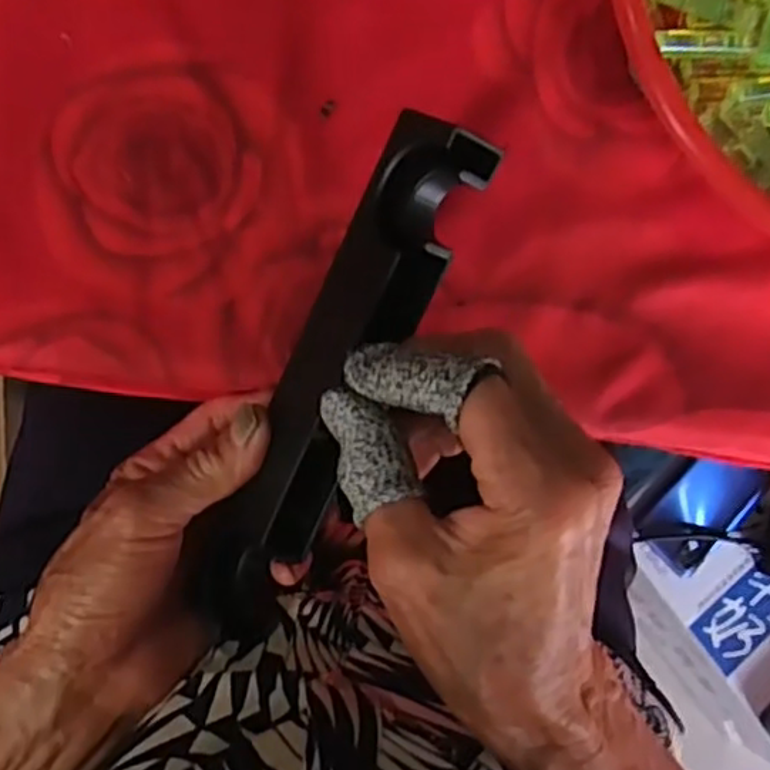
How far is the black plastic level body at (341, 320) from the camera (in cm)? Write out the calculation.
Opposite edges: (457, 125), (216, 614)
Physical size ≈ 19.0 cm
Apparent size = sqrt((457 - 216)^2 + (614 - 125)^2) = 545 px
Focal length ≈ 830 px
Depth = focal length * physical size / apparent size = 830 * 19.0 / 545 = 28.9 cm
